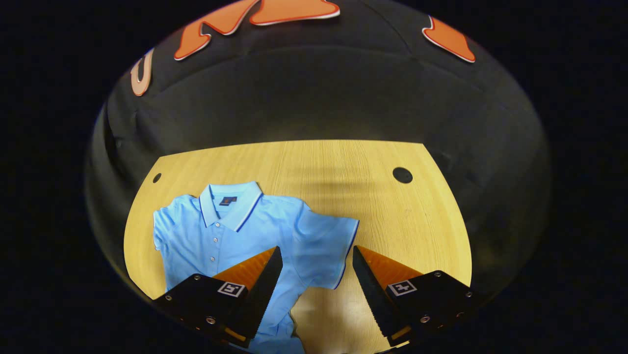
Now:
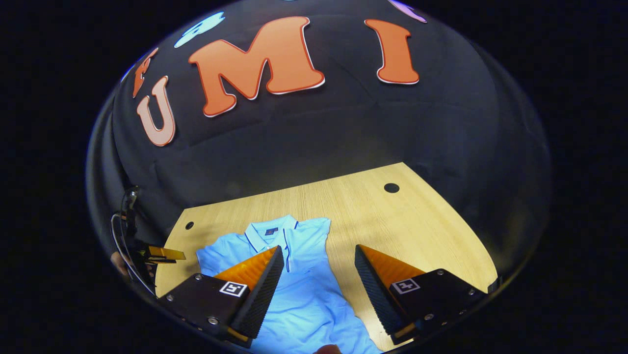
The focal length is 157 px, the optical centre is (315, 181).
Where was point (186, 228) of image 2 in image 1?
[153, 181]
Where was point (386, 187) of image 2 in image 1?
[396, 171]
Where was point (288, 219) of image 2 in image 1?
[251, 187]
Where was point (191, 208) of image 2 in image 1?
[165, 156]
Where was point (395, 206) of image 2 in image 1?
[399, 200]
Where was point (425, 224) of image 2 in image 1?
[427, 242]
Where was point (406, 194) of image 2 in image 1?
[418, 189]
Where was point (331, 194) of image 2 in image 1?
[319, 162]
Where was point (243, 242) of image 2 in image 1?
[195, 210]
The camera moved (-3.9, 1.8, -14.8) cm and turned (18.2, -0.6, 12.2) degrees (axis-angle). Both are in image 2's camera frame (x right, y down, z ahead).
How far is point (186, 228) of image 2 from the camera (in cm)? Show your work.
Match in image 1: (153, 181)
Lens distortion: too large to triangulate
Depth: about 47.5 cm
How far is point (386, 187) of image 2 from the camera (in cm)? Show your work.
Match in image 1: (396, 171)
Lens distortion: too large to triangulate
Depth: about 49.5 cm
